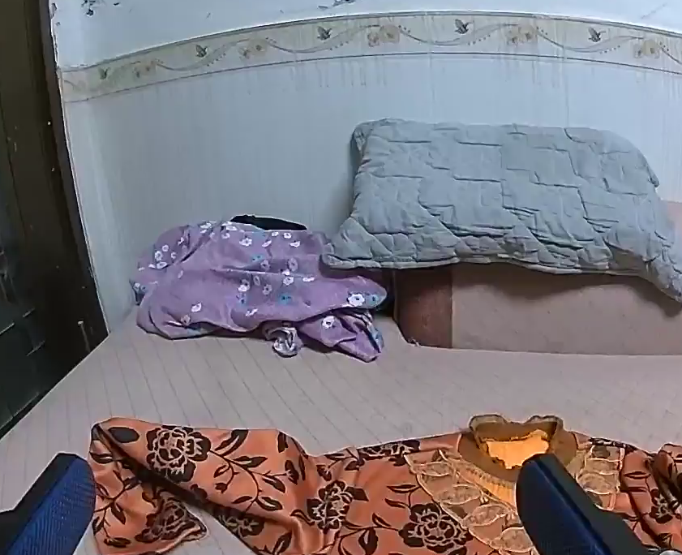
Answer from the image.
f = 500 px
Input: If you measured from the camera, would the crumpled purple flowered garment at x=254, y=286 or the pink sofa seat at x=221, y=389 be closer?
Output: pink sofa seat
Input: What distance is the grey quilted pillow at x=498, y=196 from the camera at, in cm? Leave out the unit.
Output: 75
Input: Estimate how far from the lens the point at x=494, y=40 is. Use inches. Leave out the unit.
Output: 37
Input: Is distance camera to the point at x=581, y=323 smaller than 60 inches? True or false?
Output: True.
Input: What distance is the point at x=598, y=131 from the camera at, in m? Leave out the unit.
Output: 0.90
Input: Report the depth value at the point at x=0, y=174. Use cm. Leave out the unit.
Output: 88
